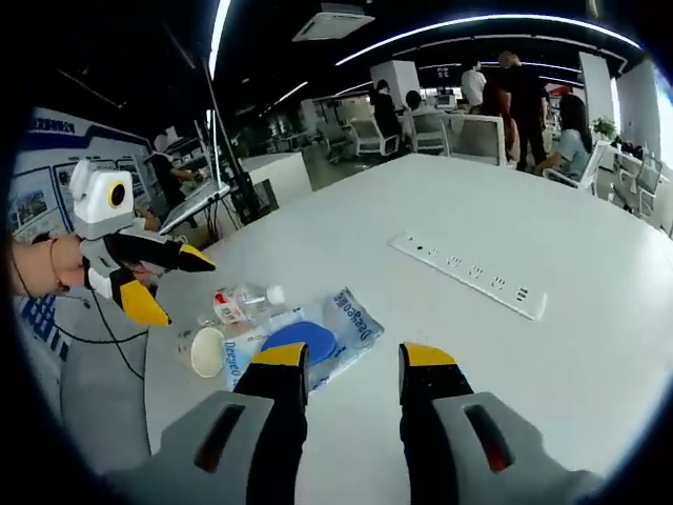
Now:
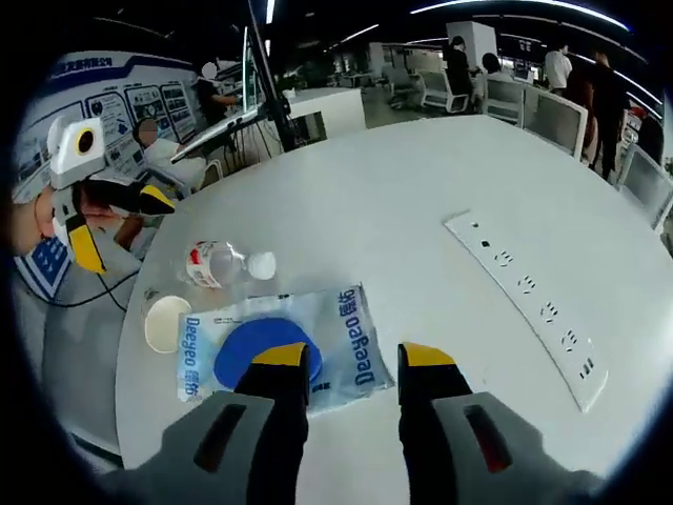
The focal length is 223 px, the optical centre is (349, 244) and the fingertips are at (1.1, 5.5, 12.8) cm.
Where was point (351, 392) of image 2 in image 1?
[360, 346]
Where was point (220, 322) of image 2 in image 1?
[252, 340]
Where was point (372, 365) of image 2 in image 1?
[368, 325]
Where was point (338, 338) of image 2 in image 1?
[341, 319]
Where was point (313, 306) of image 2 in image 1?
[319, 309]
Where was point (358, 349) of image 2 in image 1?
[356, 321]
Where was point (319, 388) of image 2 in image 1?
[339, 352]
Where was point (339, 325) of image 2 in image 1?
[340, 312]
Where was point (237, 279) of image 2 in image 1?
[257, 308]
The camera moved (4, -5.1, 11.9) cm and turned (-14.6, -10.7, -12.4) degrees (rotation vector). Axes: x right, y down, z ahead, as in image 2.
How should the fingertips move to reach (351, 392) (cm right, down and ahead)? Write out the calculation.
Same point in image 1: (360, 346)
Lens distortion: too large to triangulate
Estimated depth: about 13.9 cm
Right of the camera: about 0.2 cm
Down from the camera: about 11.1 cm
Offset = (right, down, depth) - fingertips = (0.2, 11.1, 13.9) - (1.1, 5.5, 12.8) = (-0.9, 5.6, 1.1) cm
If I closed now, would that point be between the fingertips? no
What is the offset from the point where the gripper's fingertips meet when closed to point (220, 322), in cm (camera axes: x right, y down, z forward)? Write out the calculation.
Same point in image 1: (252, 340)
Lens distortion: too large to triangulate
Estimated depth: about 20.1 cm
Right of the camera: about -14.0 cm
Down from the camera: about 8.4 cm
Offset = (right, down, depth) - fingertips = (-14.0, 8.4, 20.1) - (1.1, 5.5, 12.8) = (-15.1, 2.9, 7.3) cm
If I closed now, would that point be between the fingertips? no
